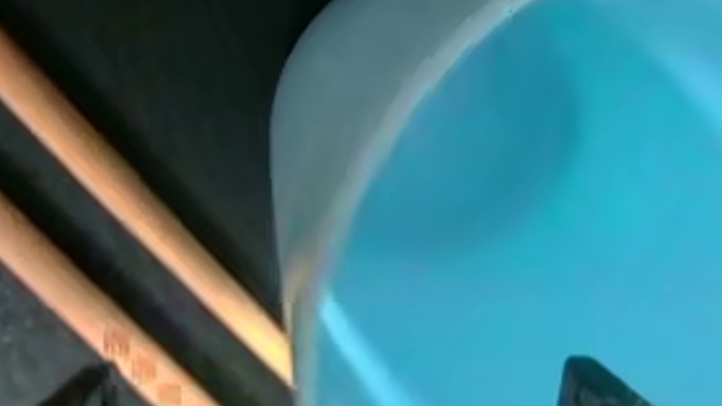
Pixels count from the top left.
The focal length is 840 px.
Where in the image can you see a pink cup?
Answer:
I can't answer that: there isn't a pink cup in the photo.
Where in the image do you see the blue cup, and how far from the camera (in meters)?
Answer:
(687, 210), 0.13 m
